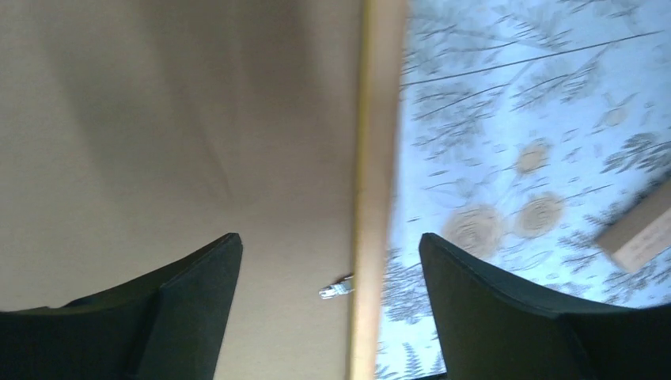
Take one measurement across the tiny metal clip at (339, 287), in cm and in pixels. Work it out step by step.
Physical size ≈ 2.1 cm
Endpoints: (320, 297), (352, 281)
Size in the image = √((352 − 320)² + (297 − 281)²) = 36 px
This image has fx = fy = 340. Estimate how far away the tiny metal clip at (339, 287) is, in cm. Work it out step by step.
Distance = focal length × physical size ÷ size in the image = 340 × 2.1 ÷ 36 = 19.8 cm
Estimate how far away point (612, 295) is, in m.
0.231
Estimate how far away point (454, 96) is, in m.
0.162
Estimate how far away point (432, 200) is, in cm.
18.3
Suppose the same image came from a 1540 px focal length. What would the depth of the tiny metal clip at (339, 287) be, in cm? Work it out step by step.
Distance = focal length × physical size ÷ size in the image = 1540 × 2.1 ÷ 36 = 89.8 cm
